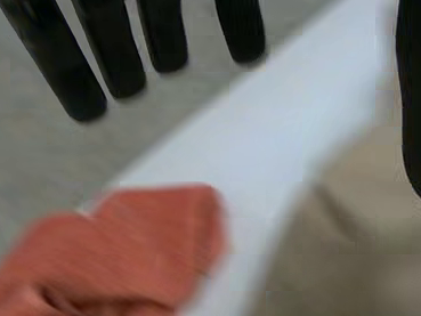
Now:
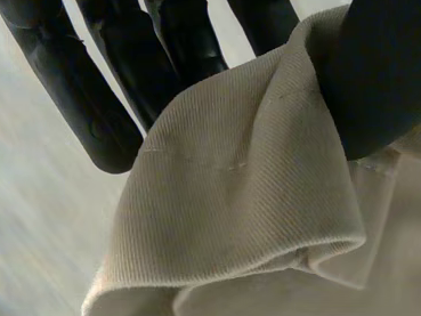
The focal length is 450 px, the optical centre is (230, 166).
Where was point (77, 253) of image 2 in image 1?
out of view
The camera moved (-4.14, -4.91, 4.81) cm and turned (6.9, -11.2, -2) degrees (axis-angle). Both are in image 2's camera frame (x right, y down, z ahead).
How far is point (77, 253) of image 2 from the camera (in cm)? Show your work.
In image 1: out of view, so can't triangulate
Estimated depth ≈ 63.0 cm
